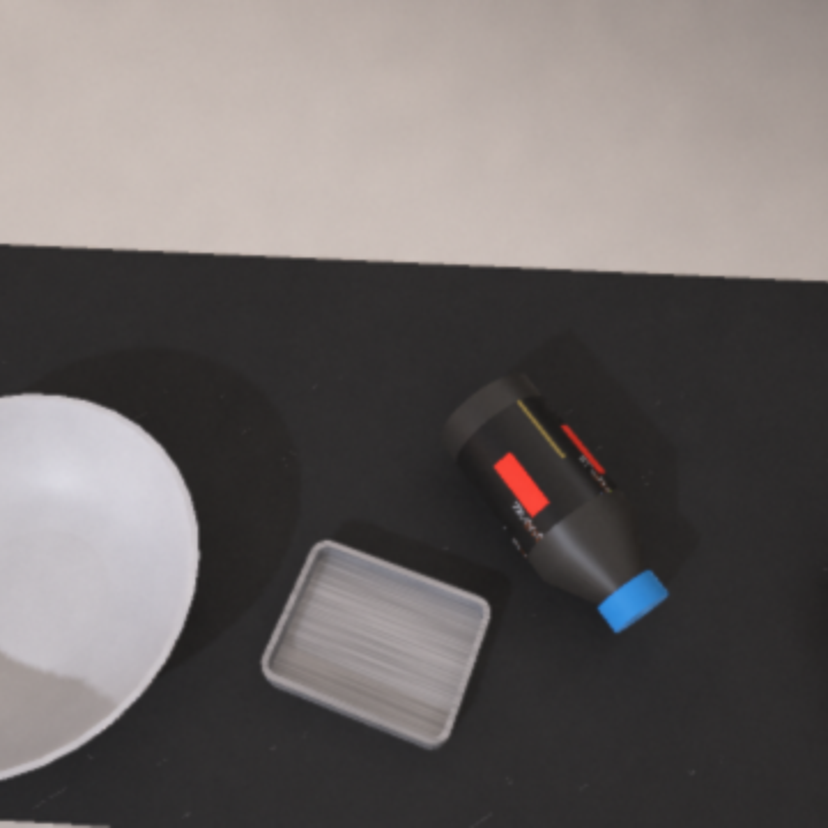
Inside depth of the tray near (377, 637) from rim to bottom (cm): 1.3 cm
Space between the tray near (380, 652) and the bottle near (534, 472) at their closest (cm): 2.8 cm
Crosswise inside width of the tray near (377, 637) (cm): 6.5 cm
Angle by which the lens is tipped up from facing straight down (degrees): 28 degrees
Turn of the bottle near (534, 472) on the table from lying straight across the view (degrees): 57 degrees
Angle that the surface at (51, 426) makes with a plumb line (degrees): 28 degrees
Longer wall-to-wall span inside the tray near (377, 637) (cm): 8.5 cm
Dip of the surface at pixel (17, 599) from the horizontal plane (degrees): 0 degrees
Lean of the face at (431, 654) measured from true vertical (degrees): 90 degrees
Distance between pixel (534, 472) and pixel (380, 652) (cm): 11.2 cm
